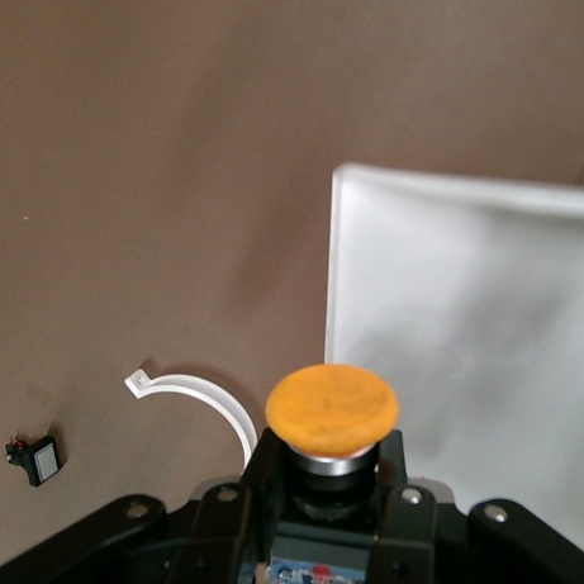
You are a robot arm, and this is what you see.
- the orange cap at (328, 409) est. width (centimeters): 4
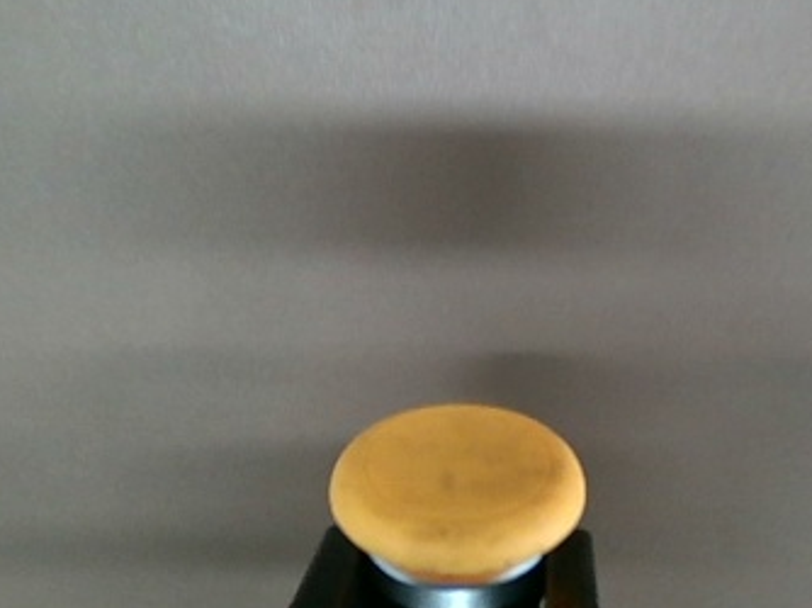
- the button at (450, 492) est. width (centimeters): 4
